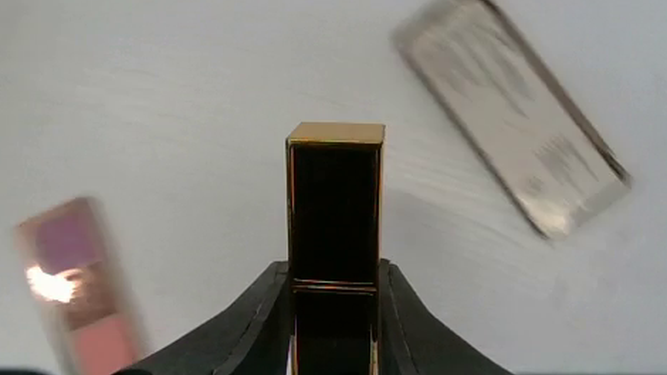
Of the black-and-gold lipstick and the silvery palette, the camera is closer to the black-and-gold lipstick.
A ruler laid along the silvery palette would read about 14.1 cm.
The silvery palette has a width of 5.3 cm.
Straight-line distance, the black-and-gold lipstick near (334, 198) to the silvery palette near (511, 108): 17.7 cm.
